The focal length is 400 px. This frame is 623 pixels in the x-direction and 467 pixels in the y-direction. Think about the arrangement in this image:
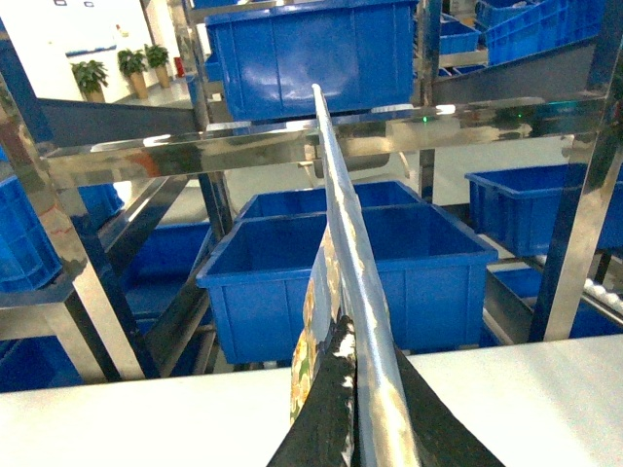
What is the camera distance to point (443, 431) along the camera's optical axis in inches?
2.52

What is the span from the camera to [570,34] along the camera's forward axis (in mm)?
692

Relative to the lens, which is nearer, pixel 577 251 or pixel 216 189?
pixel 577 251

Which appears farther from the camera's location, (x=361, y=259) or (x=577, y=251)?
(x=577, y=251)

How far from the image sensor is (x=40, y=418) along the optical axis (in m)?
0.562

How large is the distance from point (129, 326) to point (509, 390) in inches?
21.39

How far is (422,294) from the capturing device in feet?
2.072

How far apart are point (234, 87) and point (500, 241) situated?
0.812 metres

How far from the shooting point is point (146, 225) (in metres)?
0.812

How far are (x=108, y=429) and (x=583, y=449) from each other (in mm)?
597

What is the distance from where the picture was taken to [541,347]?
0.574m

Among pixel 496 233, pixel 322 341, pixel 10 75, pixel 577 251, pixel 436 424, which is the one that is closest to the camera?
pixel 436 424

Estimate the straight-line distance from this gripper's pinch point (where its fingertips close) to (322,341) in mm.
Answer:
59

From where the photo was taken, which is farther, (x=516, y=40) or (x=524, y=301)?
(x=516, y=40)

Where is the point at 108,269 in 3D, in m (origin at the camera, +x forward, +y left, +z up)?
(0.539, 0.293, -0.037)

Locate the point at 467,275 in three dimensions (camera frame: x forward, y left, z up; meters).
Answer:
(0.620, -0.230, -0.052)

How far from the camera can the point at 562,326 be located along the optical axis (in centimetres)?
57.6

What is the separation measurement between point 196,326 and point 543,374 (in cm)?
66.9

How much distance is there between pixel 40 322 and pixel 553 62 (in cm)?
79.3

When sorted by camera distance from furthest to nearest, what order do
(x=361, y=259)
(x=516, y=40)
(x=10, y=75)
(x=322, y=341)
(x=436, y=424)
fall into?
(x=516, y=40)
(x=10, y=75)
(x=322, y=341)
(x=361, y=259)
(x=436, y=424)

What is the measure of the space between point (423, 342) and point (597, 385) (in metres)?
0.244

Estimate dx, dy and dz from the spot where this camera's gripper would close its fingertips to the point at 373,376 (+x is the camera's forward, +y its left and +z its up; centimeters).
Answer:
(-2.6, -0.1, -0.3)

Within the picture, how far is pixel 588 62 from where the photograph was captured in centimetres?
45.5

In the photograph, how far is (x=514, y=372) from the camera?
543mm

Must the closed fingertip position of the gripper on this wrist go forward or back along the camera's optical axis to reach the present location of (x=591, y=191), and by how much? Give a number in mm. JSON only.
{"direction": "forward", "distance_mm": 363}

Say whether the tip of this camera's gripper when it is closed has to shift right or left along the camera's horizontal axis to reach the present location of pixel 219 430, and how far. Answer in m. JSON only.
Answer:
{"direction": "left", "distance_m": 0.144}

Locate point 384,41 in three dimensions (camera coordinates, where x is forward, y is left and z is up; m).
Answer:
(0.653, -0.104, 0.338)
